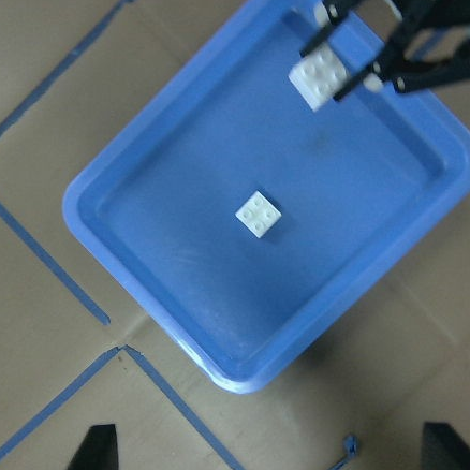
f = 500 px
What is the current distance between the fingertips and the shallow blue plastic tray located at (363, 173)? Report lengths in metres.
0.377
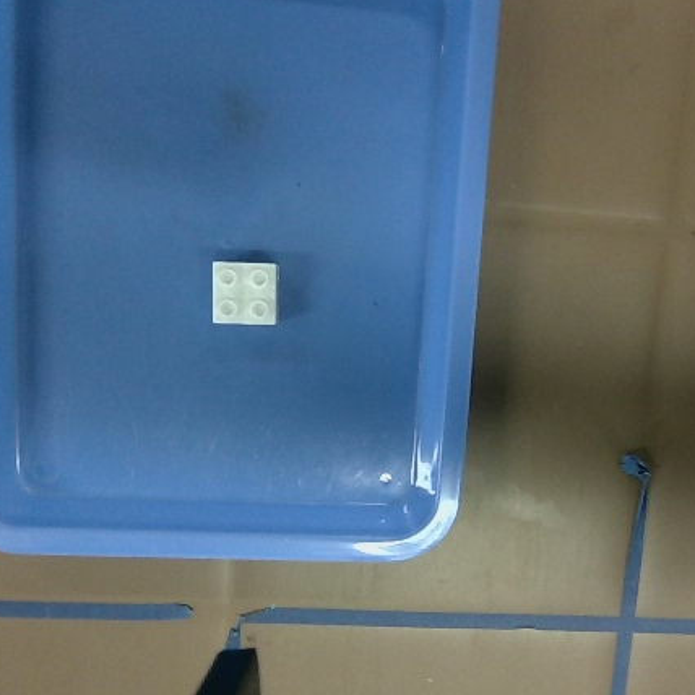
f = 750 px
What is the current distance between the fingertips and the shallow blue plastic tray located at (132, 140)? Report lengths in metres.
0.342
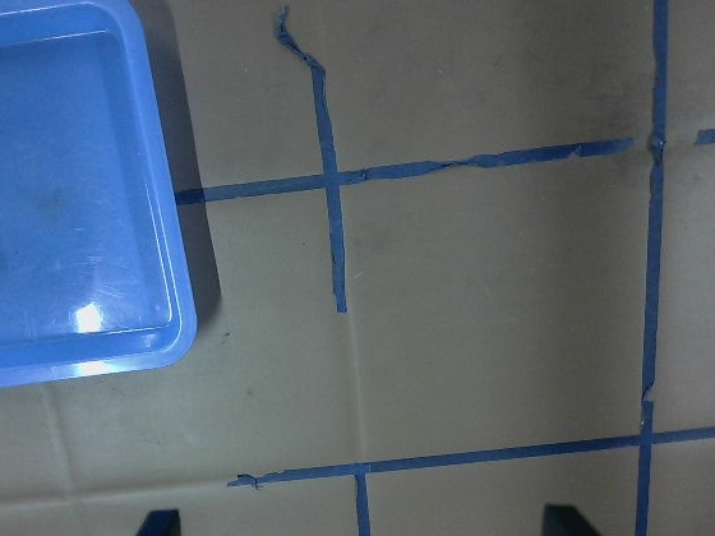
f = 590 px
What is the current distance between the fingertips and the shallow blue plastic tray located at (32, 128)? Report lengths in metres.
0.391
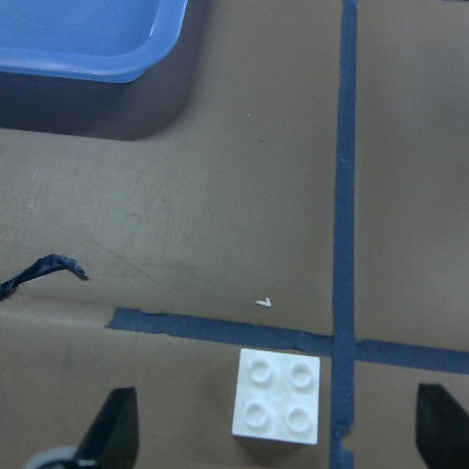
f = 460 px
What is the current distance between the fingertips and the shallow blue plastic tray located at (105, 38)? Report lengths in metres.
0.232
